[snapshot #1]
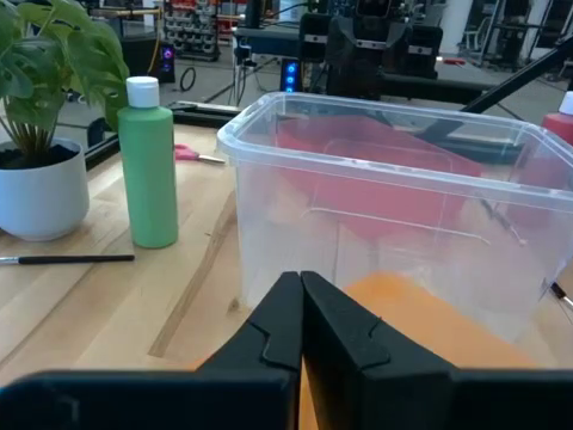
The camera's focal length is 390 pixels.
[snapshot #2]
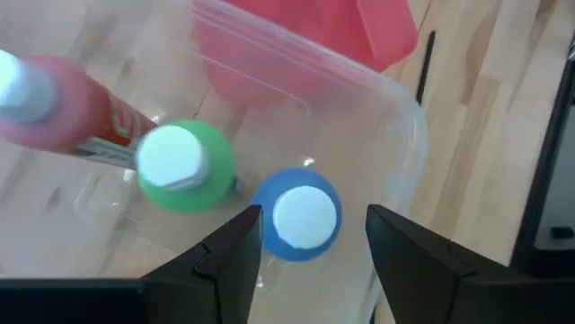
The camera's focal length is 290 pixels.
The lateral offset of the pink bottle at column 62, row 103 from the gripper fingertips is 122 millimetres to the left.
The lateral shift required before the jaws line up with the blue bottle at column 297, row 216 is 7 millimetres to the left.
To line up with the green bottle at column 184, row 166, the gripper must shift left.
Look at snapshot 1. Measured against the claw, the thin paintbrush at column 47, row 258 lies left.
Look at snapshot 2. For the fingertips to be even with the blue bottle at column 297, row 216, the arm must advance 14 millimetres.
